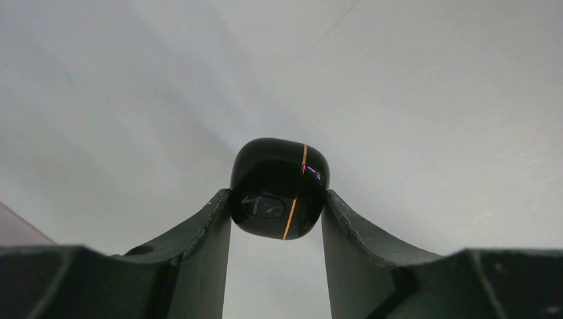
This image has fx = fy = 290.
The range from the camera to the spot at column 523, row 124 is 17.8 cm.
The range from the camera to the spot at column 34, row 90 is 19.1 cm.
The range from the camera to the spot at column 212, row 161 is 20.3 cm.
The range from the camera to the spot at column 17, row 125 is 20.3 cm.
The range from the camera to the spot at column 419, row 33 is 16.2 cm.
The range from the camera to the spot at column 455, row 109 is 17.7 cm.
